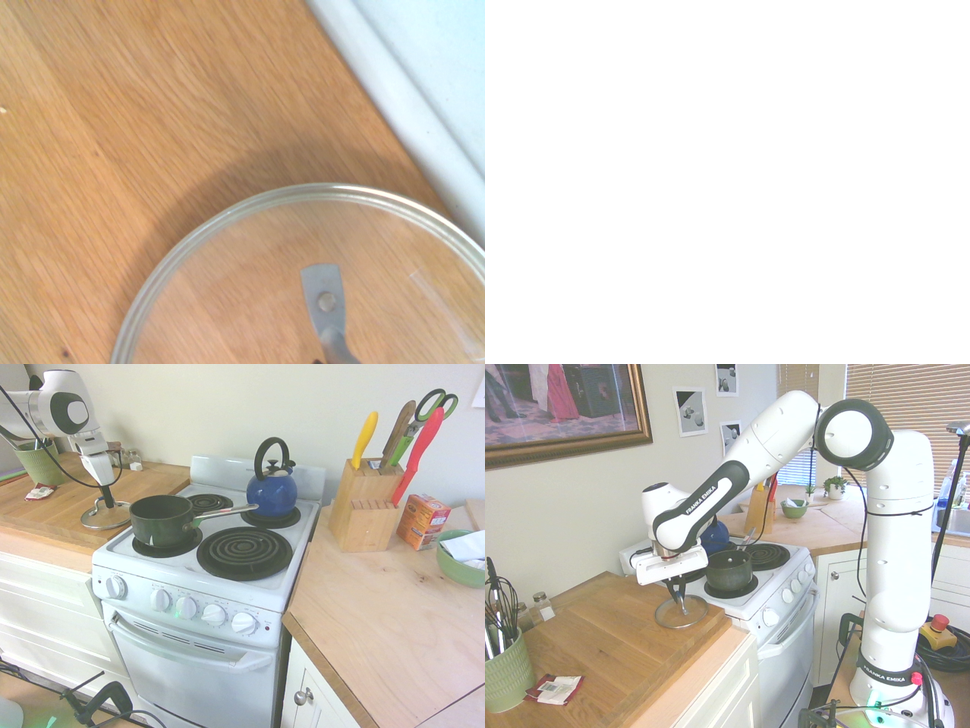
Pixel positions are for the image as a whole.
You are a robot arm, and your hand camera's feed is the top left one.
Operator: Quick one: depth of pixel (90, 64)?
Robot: ~18.6 cm
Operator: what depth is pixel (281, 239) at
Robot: ~18.4 cm
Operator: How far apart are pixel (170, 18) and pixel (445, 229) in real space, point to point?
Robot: ~14.0 cm
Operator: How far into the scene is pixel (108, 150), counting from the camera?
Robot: ~18.4 cm
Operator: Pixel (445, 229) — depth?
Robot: ~18.6 cm
